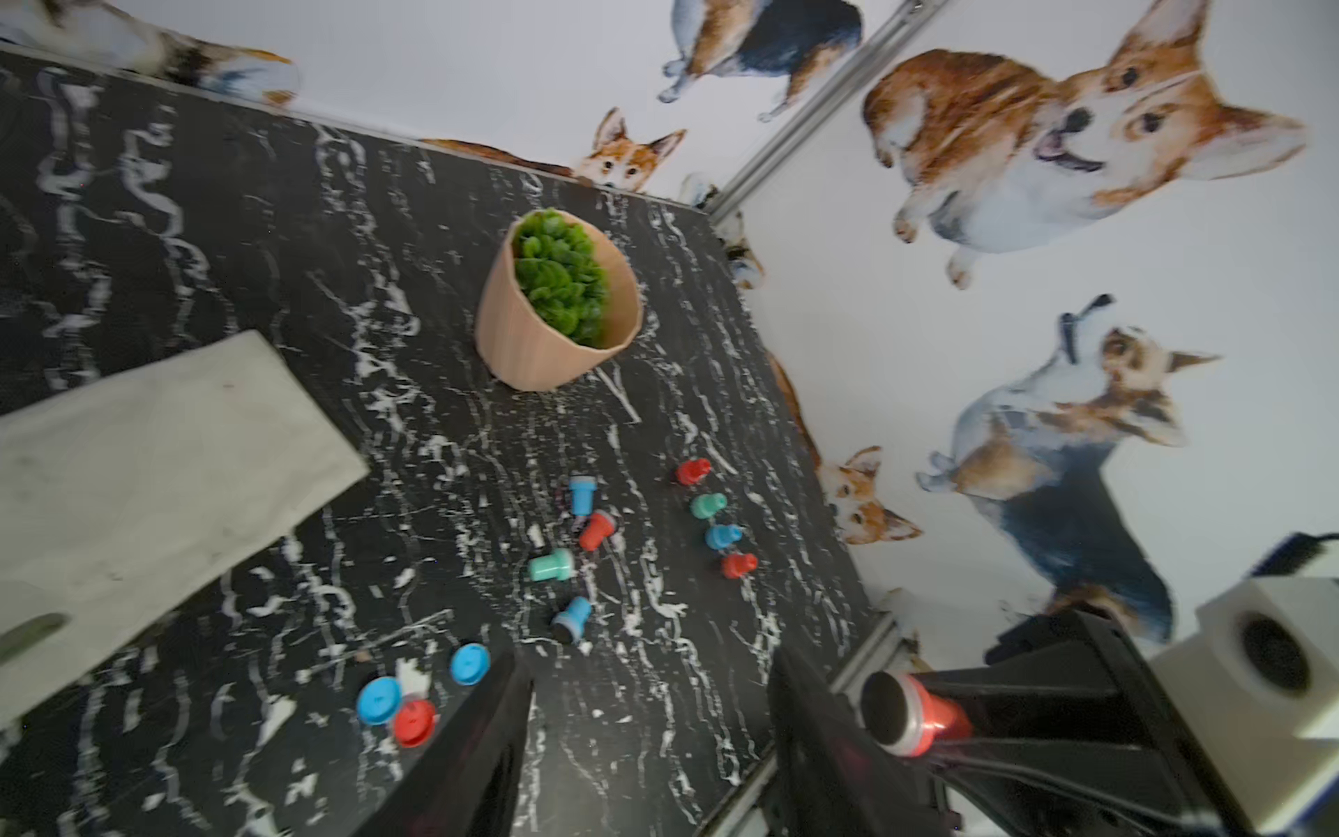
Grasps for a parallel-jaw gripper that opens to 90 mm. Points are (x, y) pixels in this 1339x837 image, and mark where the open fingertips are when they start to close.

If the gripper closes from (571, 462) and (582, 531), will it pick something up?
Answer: No

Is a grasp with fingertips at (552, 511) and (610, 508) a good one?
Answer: No

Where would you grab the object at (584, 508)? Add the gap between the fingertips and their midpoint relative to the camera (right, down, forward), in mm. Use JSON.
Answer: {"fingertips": [[547, 497], [605, 495]], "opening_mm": 66, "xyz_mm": [-78, 81, 470]}

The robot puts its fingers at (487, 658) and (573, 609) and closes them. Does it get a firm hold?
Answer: No

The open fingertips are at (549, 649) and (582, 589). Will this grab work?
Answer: Yes

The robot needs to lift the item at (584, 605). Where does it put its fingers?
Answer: [[541, 598], [591, 640]]

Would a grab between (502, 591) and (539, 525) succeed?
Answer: No

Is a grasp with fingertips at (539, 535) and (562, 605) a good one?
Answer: Yes

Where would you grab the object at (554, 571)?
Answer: [[541, 542], [548, 597]]

